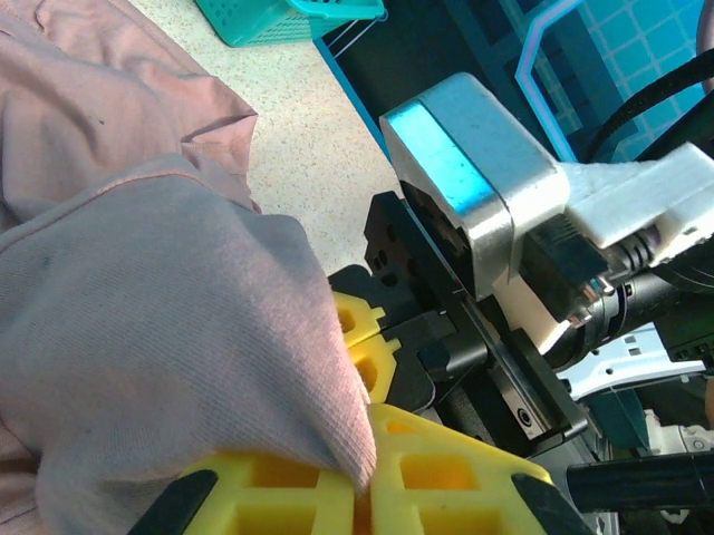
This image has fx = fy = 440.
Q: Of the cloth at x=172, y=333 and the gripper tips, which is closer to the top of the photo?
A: the cloth at x=172, y=333
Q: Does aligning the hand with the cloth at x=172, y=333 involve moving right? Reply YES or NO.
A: NO
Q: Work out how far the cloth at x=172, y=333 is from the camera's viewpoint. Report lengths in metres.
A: 0.077 m
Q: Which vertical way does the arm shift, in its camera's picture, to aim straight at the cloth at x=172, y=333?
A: up
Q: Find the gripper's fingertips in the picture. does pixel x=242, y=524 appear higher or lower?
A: lower
